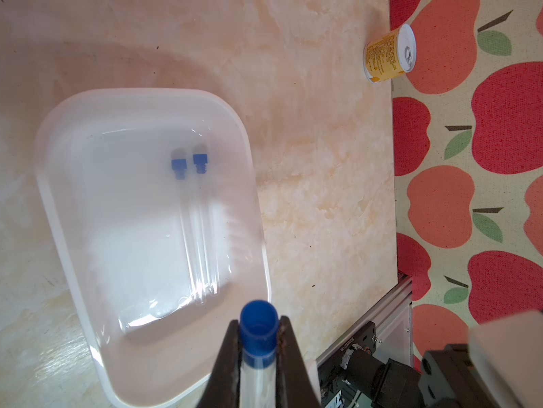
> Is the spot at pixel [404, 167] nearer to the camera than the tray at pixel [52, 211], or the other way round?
the tray at pixel [52, 211]
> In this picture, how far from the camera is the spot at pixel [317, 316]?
~421 mm
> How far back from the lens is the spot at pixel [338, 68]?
~413 mm
